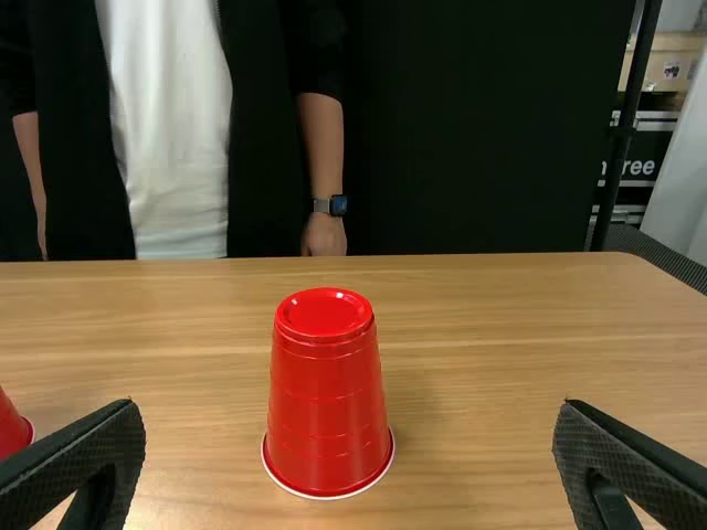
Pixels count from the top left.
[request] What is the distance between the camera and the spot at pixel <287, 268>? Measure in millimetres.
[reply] 610
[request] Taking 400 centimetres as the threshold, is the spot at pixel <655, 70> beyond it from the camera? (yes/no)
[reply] no
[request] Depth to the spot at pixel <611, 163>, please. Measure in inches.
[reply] 38.3
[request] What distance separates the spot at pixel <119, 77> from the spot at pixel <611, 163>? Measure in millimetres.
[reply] 997
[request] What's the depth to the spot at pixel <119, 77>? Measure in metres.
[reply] 0.581
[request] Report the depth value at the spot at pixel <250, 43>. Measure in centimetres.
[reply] 58.8
